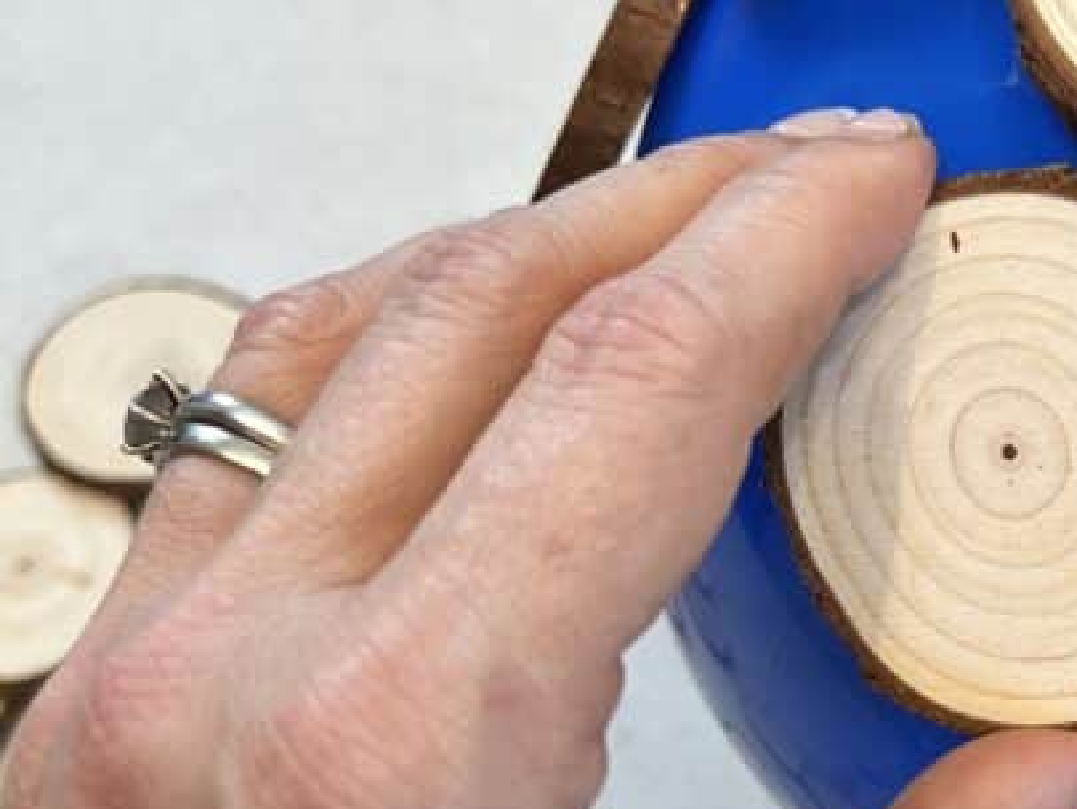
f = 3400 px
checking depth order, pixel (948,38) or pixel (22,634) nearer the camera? Pixel (948,38).
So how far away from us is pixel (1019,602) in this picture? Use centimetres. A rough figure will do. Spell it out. Forty-three centimetres.
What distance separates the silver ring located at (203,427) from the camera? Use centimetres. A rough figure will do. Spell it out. Forty-three centimetres.
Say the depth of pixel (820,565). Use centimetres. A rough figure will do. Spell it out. Forty-four centimetres.
